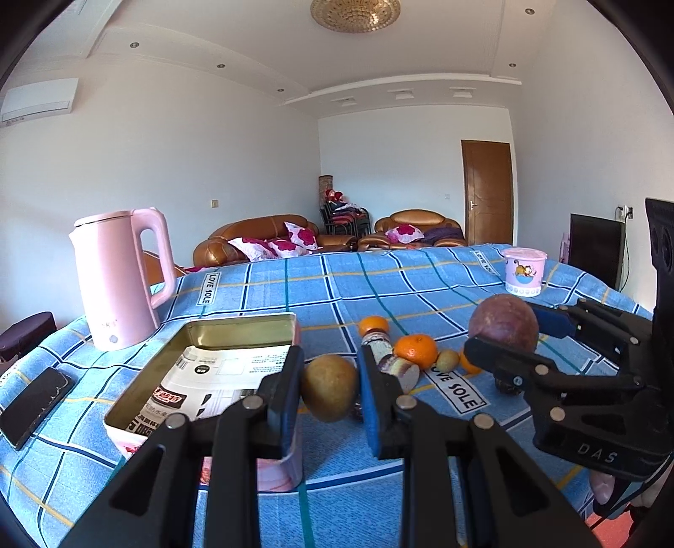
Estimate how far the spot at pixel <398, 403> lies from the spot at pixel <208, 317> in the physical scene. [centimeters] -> The 3D distance between the spot at pixel <208, 317> and the spot at pixel <398, 403> comes to 39.8 cm.
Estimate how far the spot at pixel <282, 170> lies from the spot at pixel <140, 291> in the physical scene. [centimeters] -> The 3D distance between the spot at pixel <140, 291> and the spot at pixel <282, 170> comes to 369.2 cm.
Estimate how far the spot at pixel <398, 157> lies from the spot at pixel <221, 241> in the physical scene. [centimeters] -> The 3D distance between the spot at pixel <221, 241> and the spot at pixel <398, 157> comes to 321.5 cm.
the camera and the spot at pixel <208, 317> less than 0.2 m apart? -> No
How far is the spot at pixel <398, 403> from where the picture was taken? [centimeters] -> The distance between the lens and the spot at pixel <398, 403> is 7.8 cm.
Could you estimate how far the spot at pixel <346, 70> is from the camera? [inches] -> Relative to the camera, the spot at pixel <346, 70> sits at a depth of 100.8 in.
